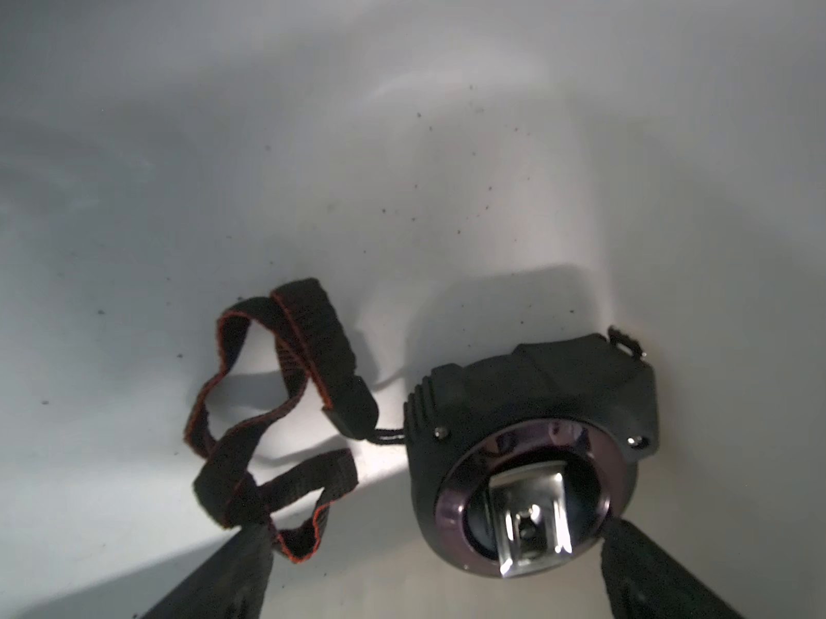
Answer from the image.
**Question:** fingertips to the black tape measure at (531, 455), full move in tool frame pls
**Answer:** 2.3 cm right, 2.6 cm up, 0.1 cm back

